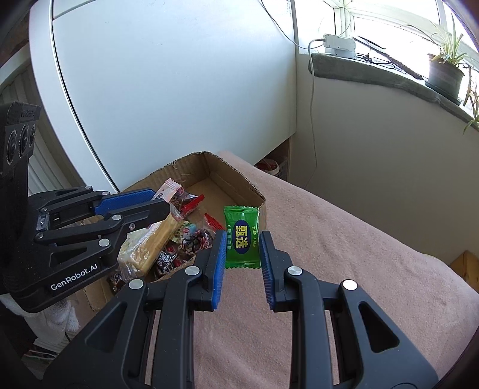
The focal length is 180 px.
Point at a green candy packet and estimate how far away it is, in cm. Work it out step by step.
Location: (242, 219)
Edge pixels: (241, 206), (242, 267)
Span in the image = sqrt((242 - 241)^2 + (267 - 206)^2) = 61 px
True span: about 4.3 cm
Depth = focal length * true span / span in the image = 180 * 4.3 / 61 = 12.7 cm
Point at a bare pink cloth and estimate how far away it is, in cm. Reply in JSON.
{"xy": [242, 342], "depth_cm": 14.8}
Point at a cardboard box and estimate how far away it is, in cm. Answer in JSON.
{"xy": [202, 173], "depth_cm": 33.0}
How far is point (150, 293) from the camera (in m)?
0.064
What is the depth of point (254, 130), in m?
0.497
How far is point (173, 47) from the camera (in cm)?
23.2
